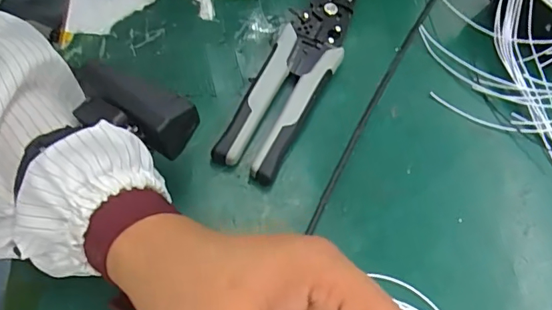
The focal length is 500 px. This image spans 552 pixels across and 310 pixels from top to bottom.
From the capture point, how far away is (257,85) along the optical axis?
1.203 feet

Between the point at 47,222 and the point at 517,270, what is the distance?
11.76 inches

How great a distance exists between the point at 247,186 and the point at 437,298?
0.487ft

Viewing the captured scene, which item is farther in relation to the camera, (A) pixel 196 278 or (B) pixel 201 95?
(B) pixel 201 95

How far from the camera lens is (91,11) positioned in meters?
0.397

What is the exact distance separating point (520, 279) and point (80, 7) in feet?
1.262

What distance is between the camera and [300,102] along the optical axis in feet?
1.185

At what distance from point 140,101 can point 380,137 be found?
175mm

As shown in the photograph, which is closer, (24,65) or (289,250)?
(289,250)

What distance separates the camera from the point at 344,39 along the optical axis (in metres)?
0.399

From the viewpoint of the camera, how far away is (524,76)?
0.393 meters

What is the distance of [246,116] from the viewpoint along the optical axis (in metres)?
0.356

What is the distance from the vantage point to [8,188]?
0.909ft

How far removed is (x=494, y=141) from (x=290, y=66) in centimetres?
17.0

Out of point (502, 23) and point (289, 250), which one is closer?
point (289, 250)

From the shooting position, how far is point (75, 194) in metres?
0.245

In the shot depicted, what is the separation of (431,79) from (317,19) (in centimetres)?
10.4

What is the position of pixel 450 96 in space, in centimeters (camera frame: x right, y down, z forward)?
(14.1, -4.7, 39.4)

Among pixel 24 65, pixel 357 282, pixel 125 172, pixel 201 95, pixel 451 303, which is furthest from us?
pixel 201 95

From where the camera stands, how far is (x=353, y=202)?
0.351 meters

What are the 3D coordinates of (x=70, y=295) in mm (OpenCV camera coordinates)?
(-118, 81, 295)

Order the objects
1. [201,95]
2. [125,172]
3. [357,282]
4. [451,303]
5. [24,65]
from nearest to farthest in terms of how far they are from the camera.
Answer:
[357,282]
[125,172]
[24,65]
[451,303]
[201,95]

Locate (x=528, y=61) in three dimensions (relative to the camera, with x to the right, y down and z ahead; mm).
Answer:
(209, -77, 400)
